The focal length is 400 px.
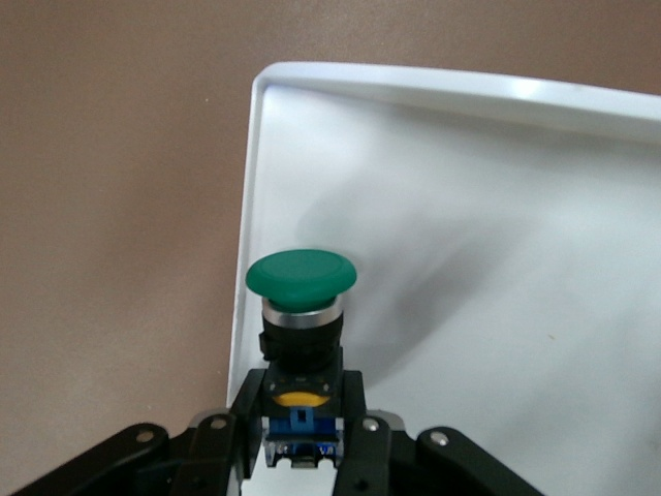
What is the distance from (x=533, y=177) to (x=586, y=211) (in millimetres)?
26

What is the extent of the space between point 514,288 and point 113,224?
23.4 centimetres

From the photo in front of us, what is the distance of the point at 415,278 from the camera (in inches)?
7.72

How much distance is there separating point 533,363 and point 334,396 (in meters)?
0.124

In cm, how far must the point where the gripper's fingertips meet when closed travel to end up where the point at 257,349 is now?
3.3

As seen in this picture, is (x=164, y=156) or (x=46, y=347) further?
(x=46, y=347)

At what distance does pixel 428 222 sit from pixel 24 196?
0.794ft

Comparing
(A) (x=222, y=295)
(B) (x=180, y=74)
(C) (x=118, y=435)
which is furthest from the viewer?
(A) (x=222, y=295)

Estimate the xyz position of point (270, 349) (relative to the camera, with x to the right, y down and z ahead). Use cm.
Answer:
(-2.3, 3.7, 14.6)

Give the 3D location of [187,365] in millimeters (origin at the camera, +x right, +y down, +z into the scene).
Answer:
(-100, 79, 273)

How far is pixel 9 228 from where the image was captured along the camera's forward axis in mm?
250

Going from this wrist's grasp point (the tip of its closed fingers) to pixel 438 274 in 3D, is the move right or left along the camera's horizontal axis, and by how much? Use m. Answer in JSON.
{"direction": "right", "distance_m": 0.062}

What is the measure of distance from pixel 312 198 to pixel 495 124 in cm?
8.1

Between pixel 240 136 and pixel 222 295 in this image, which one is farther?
pixel 222 295

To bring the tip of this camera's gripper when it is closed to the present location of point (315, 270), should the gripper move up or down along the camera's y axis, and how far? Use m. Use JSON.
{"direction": "up", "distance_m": 0.052}

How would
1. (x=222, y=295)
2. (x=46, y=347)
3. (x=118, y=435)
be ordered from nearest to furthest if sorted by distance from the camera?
(x=118, y=435)
(x=222, y=295)
(x=46, y=347)

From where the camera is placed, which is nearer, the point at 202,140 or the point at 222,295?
the point at 202,140

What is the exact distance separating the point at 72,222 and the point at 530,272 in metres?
0.264

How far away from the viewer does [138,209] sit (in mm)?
242

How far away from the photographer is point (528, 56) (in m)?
0.205

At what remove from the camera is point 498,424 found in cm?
22.1

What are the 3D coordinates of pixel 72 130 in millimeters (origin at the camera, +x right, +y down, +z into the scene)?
(-151, -69, 230)

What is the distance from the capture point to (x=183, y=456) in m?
0.110

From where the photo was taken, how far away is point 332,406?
137mm

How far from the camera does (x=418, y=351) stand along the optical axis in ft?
0.694

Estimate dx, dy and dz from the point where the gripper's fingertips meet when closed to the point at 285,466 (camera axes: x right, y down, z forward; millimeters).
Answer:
(-14, 52, 40)

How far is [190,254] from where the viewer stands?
0.816ft
